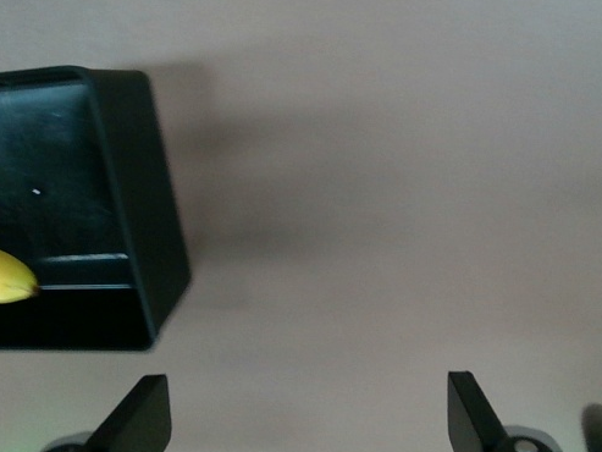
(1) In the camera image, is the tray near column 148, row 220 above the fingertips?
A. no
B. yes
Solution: B
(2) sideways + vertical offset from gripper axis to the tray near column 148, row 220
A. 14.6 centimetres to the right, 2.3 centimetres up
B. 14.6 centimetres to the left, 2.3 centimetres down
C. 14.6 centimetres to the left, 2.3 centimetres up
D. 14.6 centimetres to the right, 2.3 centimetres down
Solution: C
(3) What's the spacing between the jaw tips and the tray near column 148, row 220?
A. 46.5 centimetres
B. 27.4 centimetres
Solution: B
